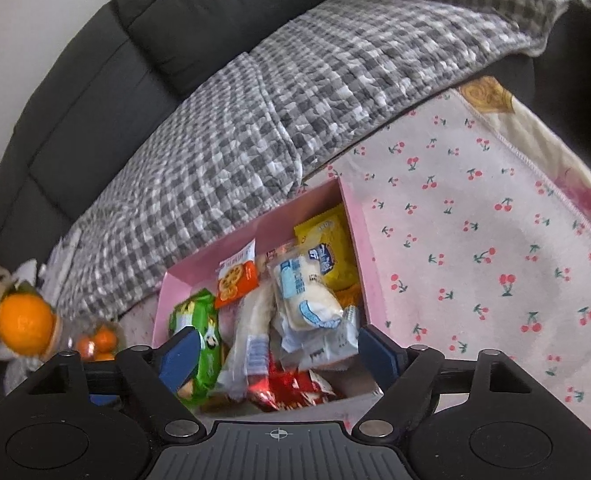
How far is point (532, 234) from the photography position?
7.85 inches

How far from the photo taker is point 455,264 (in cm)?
23.0

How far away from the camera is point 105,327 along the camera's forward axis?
44.2cm

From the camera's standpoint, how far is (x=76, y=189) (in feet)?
2.786

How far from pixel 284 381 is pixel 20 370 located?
1.000 m

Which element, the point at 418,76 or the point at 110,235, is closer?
the point at 418,76

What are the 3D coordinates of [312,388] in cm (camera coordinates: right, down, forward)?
(1.2, 9.8, 20.5)

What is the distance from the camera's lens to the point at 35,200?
0.874m

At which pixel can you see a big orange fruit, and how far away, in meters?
(24, 322), 0.331 meters

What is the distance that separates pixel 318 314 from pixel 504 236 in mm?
152

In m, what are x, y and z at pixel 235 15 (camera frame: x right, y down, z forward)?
(-0.127, -0.505, 0.611)

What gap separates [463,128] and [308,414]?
0.949 feet

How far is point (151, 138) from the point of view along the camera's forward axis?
0.741 meters

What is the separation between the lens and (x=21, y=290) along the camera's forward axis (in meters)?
0.366

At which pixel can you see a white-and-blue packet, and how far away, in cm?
(306, 296), 22.3 cm

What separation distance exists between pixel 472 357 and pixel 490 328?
23 millimetres

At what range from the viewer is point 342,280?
10.10 inches

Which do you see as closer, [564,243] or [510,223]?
[564,243]

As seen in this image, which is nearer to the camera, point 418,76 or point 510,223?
point 510,223
